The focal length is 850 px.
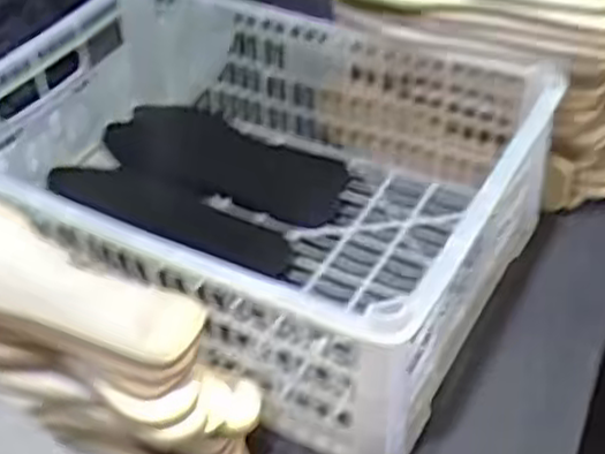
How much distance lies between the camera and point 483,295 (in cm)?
68.9

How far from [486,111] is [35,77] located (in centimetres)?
39.7

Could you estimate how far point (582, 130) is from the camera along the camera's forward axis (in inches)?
28.08

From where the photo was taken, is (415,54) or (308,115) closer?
(415,54)

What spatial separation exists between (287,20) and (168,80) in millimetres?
157

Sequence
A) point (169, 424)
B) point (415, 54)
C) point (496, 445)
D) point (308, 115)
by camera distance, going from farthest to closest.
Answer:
point (308, 115), point (415, 54), point (496, 445), point (169, 424)

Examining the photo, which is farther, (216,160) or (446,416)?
(216,160)

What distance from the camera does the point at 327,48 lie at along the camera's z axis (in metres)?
0.765

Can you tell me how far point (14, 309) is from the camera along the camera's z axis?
50.3 cm

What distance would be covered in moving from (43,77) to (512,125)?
1.358 ft

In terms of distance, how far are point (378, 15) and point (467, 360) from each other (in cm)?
29.5

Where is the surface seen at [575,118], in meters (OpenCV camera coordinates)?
(0.220, -0.087, 0.701)

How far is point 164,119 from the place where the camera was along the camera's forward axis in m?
0.875

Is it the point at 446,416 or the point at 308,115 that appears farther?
the point at 308,115

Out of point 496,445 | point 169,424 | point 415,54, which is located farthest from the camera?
point 415,54

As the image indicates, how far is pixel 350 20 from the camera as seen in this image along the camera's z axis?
75.0 centimetres

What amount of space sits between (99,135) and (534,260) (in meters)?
0.435

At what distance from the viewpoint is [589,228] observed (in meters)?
0.761

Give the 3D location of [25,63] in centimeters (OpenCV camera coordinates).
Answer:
(-24.2, -14.3, 74.7)

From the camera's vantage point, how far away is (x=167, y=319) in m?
0.514

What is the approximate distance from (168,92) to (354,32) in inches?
8.71

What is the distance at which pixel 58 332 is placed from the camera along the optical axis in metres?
0.502

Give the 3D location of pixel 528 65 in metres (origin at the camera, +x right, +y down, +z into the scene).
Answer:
(0.177, -0.127, 0.684)
